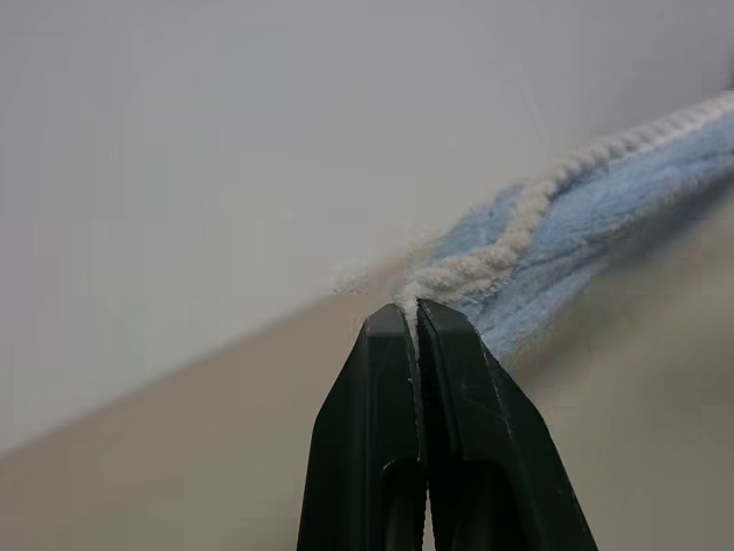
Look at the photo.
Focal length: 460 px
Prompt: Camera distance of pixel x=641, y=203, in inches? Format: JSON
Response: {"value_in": 4.6}

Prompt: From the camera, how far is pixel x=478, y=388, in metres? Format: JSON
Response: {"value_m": 0.068}

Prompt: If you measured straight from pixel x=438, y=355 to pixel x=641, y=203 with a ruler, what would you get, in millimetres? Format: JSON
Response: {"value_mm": 80}

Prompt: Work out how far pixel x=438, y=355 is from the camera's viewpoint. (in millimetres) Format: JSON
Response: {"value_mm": 74}

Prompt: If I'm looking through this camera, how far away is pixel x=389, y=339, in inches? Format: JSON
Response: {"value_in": 3.0}

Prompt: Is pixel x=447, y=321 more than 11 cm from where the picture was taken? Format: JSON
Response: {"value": false}

